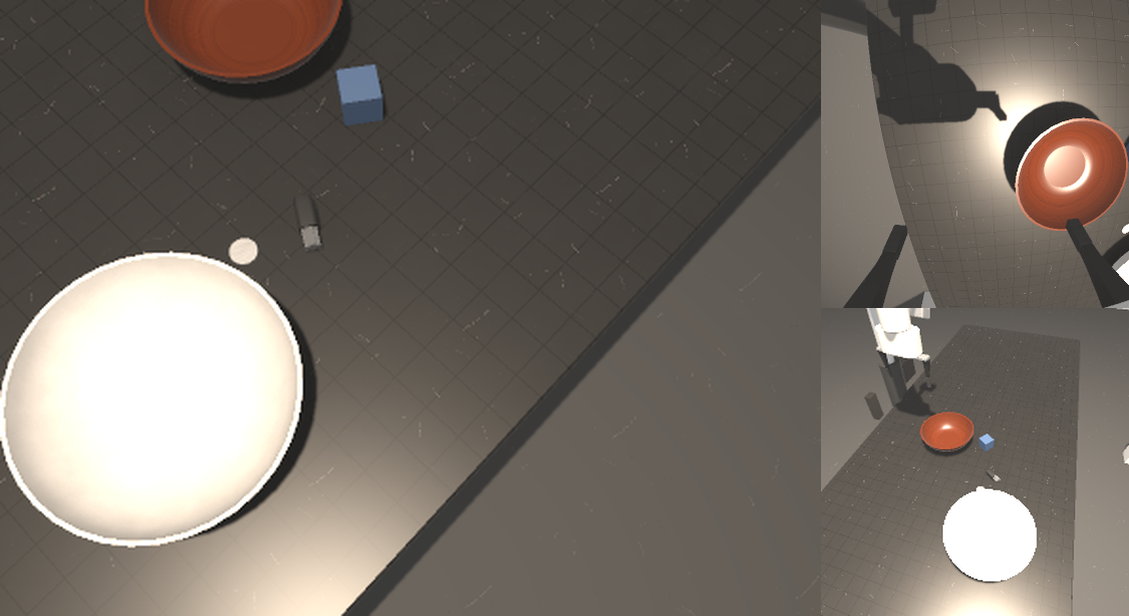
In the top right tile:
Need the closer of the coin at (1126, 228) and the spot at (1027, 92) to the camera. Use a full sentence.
Out of the coin at (1126, 228) and the spot at (1027, 92), closest to the camera is the spot at (1027, 92).

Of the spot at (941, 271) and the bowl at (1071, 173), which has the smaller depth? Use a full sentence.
In the comparison between the spot at (941, 271) and the bowl at (1071, 173), the closer to the camera is the bowl at (1071, 173).

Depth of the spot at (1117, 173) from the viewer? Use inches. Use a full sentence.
From the viewpoint of this photo, the spot at (1117, 173) is 10.4 inches away.

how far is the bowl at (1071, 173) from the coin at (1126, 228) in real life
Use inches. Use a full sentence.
The actual distance between the coin at (1126, 228) and the bowl at (1071, 173) is close to 7.1 inches.

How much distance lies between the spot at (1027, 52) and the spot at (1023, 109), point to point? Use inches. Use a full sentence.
Measured in 3D, the distance from the spot at (1027, 52) to the spot at (1023, 109) is 2.8 inches.

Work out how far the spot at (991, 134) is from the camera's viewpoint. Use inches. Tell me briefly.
The depth of the spot at (991, 134) is 11.1 inches.

